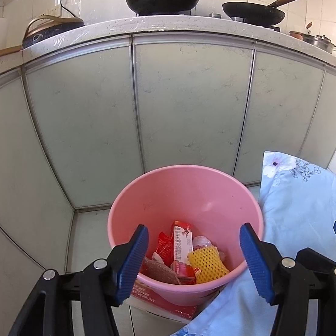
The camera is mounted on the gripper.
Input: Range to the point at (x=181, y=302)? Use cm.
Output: Around 28.7 centimeters.
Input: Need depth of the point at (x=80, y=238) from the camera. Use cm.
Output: Around 73.2 centimeters.
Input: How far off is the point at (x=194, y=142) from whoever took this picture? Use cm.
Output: Around 70.4 centimeters.
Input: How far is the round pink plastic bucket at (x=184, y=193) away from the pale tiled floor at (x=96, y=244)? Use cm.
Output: Around 55.9 centimeters.
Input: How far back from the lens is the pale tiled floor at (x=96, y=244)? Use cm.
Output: Around 71.4 centimeters.
